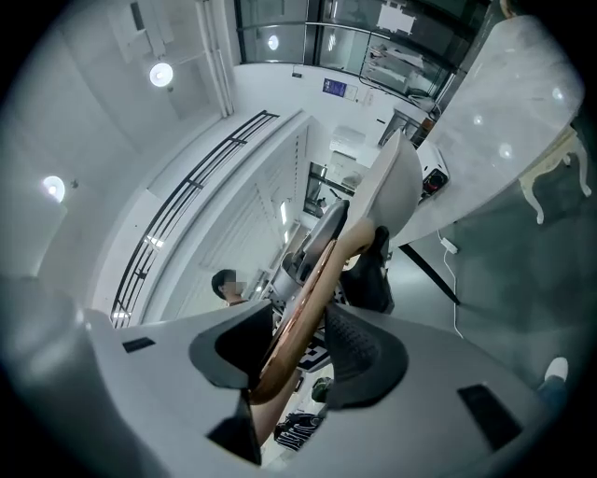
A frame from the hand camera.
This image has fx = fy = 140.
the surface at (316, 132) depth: 2.75 m.
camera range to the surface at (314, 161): 3.49 m.
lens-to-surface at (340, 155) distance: 2.64 m.
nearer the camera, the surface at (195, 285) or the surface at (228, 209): The surface at (228, 209).
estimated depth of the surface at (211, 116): 2.47 m.
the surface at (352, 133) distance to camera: 2.34 m.
